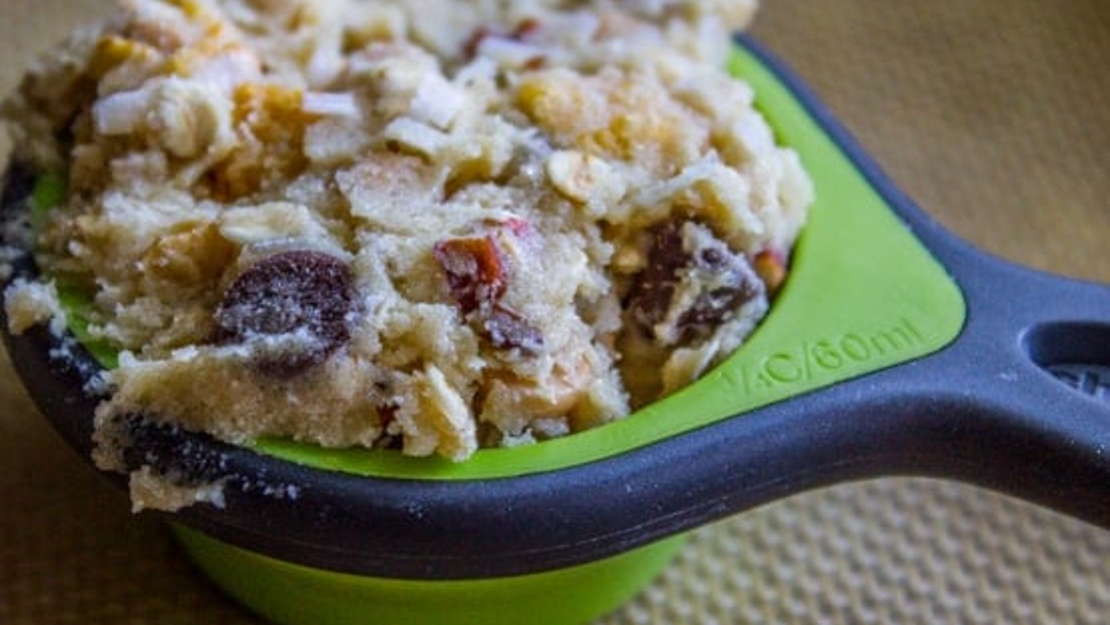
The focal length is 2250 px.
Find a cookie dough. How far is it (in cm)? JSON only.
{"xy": [403, 193], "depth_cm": 17.1}
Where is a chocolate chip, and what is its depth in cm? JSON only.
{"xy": [289, 311], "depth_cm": 16.2}
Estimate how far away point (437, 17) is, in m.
0.194
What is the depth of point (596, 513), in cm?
15.9
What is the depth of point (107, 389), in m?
0.163
